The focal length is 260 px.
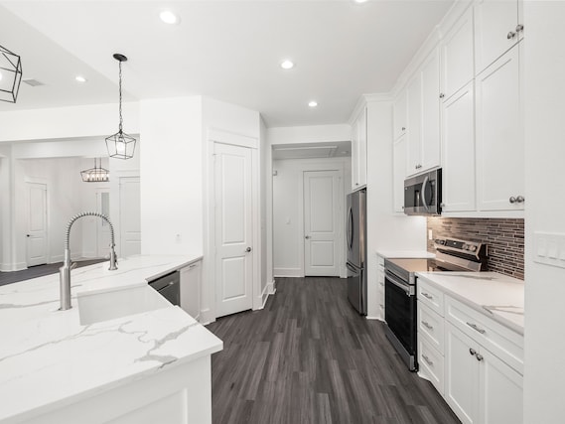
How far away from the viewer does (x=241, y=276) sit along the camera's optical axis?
11.8ft

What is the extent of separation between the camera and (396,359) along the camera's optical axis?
2.46 m

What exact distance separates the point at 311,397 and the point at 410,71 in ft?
10.1

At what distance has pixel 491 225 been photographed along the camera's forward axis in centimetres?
220

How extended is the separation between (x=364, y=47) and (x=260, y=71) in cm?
102

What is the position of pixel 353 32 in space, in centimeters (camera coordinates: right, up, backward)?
(56, 146, -217)

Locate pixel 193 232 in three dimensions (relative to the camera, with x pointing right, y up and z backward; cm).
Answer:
(-113, -26, -323)

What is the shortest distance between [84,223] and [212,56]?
772 centimetres

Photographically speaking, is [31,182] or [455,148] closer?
[455,148]

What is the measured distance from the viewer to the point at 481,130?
1.73 m

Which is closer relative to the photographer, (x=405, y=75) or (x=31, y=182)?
(x=405, y=75)

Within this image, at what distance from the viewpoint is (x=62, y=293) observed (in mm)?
1274

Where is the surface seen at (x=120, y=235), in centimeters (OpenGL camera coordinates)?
(-326, -48, -511)

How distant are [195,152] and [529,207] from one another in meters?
3.07

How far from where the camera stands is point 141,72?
266 cm

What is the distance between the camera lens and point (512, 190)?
1.49 meters

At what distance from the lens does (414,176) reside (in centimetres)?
272

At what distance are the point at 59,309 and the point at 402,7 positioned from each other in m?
2.85

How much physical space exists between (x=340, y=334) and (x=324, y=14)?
3.02m

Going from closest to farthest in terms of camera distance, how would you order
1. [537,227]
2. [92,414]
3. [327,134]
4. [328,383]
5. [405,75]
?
[92,414] < [537,227] < [328,383] < [405,75] < [327,134]

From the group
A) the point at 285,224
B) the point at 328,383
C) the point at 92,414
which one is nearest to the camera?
the point at 92,414

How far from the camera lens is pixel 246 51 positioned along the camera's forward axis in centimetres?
237

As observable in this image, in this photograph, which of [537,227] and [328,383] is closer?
[537,227]
